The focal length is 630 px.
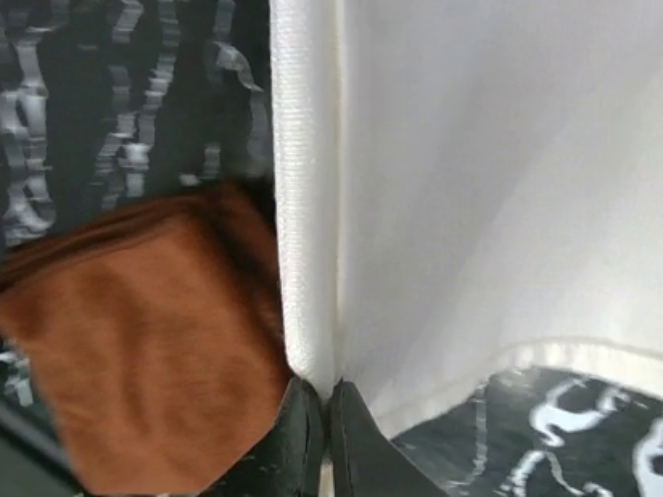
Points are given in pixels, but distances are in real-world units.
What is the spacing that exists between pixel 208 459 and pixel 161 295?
8.6 cm

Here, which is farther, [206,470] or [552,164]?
[206,470]

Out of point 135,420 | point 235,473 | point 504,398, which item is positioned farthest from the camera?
point 135,420

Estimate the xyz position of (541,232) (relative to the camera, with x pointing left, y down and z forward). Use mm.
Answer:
(-73, -5, 219)

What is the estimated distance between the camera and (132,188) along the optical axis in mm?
308

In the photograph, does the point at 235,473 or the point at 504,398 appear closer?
the point at 235,473

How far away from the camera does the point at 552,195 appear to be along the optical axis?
0.708 ft

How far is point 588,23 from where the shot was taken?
198mm

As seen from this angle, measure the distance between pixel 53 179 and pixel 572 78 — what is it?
0.253 meters

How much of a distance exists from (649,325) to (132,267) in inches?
8.27

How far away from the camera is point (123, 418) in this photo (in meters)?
0.326

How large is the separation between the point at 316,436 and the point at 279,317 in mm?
158

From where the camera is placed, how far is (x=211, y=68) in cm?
27.1

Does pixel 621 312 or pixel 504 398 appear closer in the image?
pixel 621 312

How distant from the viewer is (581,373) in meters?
0.236

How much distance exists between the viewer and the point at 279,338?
263 millimetres

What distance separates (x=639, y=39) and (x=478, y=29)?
0.160 feet

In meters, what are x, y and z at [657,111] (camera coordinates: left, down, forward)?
(-0.103, -0.043, 0.201)

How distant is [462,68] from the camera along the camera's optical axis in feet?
0.683

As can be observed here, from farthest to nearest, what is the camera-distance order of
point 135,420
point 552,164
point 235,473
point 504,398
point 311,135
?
1. point 135,420
2. point 504,398
3. point 552,164
4. point 311,135
5. point 235,473

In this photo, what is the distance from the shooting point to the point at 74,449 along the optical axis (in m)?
0.347

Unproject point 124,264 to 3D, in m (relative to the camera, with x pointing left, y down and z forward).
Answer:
(0.093, 0.007, 0.285)

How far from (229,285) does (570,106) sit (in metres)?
0.142
